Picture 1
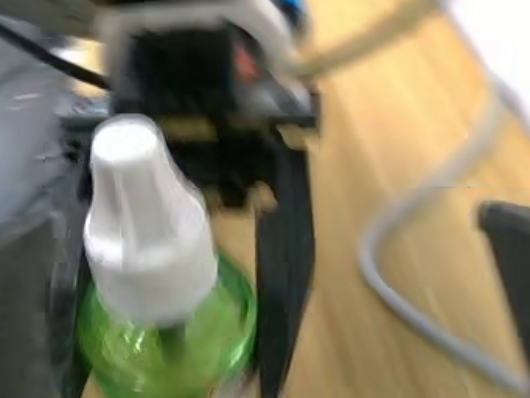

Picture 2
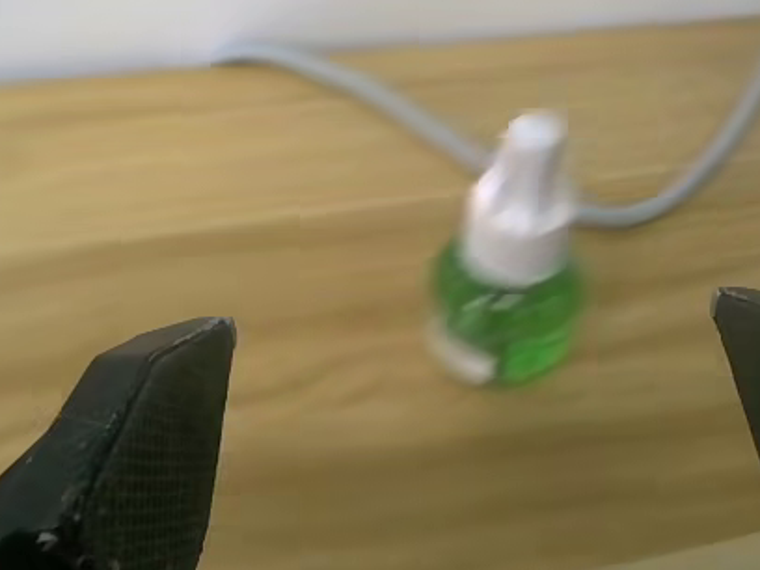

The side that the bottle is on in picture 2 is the right.
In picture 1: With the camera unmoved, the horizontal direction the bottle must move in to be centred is right.
